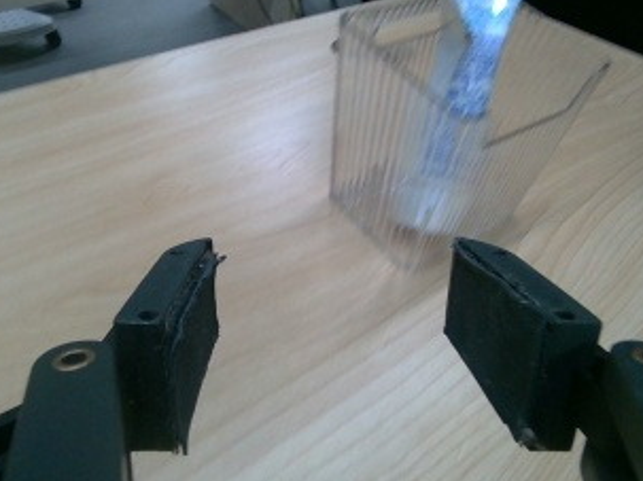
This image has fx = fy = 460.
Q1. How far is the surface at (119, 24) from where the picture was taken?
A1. By my estimate, the surface at (119, 24) is 176.4 cm from the camera.

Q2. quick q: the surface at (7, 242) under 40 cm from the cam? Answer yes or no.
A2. Yes.

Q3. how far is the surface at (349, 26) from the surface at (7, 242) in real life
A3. As the crow flies, the surface at (7, 242) to the surface at (349, 26) is 22.7 cm.

